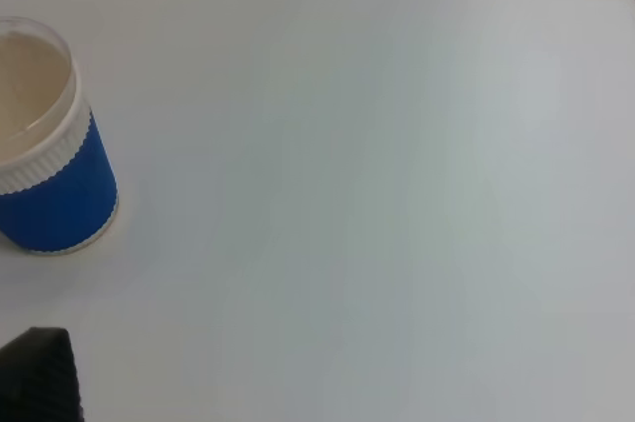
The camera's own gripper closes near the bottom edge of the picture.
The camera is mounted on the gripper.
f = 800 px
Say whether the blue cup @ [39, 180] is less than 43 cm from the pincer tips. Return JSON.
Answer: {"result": true}
